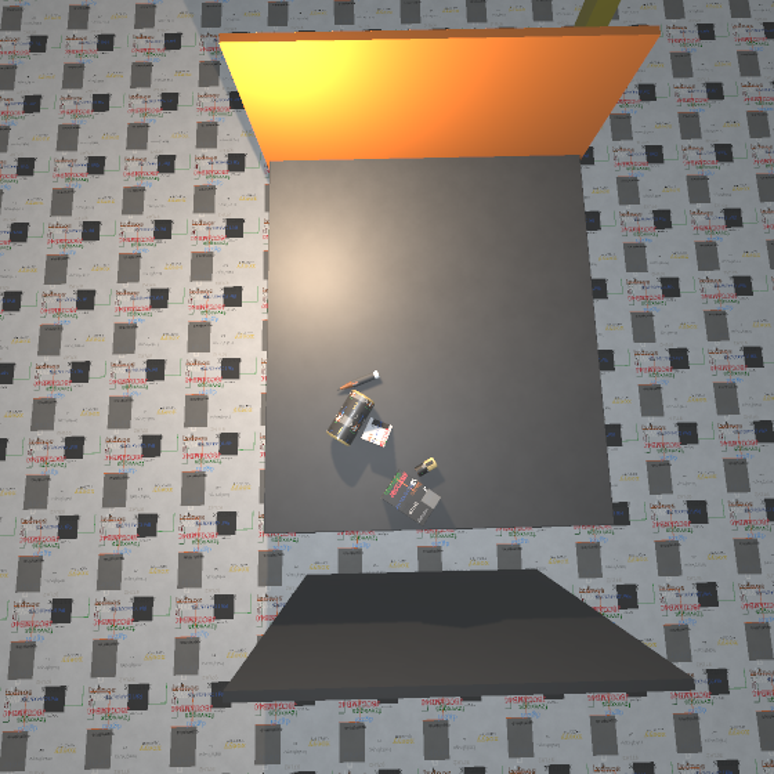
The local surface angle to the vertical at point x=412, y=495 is 90°.
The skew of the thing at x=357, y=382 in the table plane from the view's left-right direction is 22°.
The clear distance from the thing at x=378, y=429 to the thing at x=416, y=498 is 6.3 centimetres.
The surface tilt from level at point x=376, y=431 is 41°.
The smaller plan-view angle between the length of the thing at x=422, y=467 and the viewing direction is 58°.
